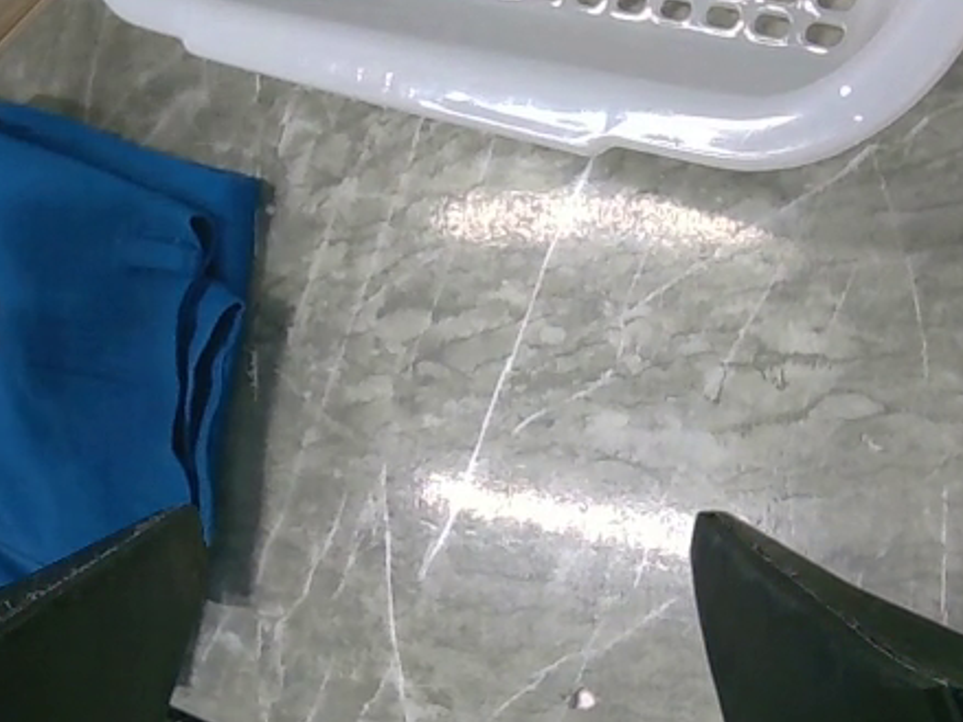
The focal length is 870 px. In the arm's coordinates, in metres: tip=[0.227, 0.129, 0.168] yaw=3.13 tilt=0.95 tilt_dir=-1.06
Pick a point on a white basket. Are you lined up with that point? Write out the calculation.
White basket: at (751, 34)
Spot straight below the gripper: (741, 440)
Error right in the image ~ 0.003 m
Error up in the image ~ 0.124 m
Image right, in the arm's axes = (cos(yaw), sin(yaw)) = (cos(3.13), sin(3.13)) = (-1.000, 0.012)
Image up, in the arm's axes = (-sin(yaw), cos(yaw)) = (-0.012, -1.000)
Move = error right * image right + error up * image up = 0.003 * (-1.000, 0.012) + 0.124 * (-0.012, -1.000) = (-0.004, -0.124) m
Goal = tip + move = (0.227, 0.129) + (-0.004, -0.124) = (0.223, 0.005) m
Length of the move = sqrt((-0.004)**2 + (-0.124)**2) = 0.124 m
Lined up (within 0.02 m)? 0.124 >= 0.02, so no
